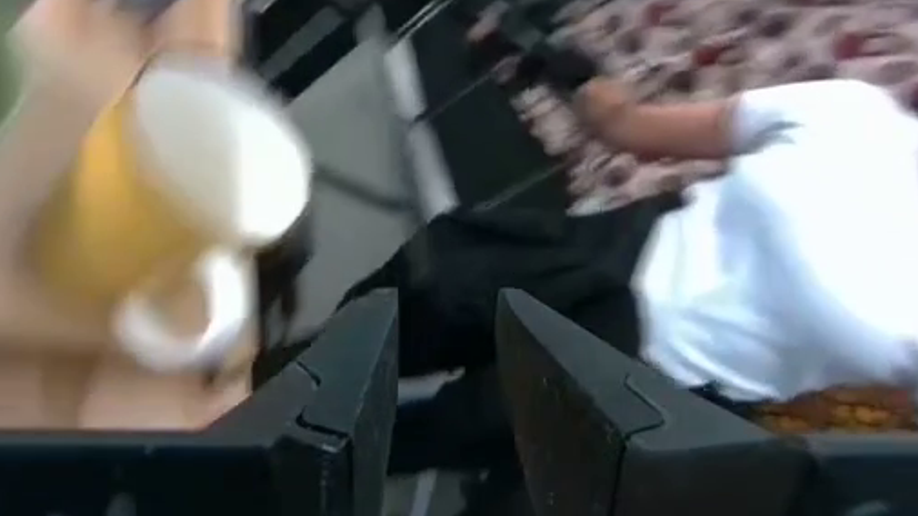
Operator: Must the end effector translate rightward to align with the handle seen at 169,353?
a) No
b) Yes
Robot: a)
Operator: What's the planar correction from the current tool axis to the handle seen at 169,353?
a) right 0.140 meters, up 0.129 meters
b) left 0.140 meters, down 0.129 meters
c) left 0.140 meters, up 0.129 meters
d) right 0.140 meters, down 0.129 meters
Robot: b)
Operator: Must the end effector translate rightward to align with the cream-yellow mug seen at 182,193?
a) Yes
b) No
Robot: b)
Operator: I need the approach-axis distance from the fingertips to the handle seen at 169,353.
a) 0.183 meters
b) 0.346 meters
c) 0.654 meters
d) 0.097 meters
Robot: a)
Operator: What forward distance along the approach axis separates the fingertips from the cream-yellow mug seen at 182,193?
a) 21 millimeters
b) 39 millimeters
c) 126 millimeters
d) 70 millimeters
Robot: c)
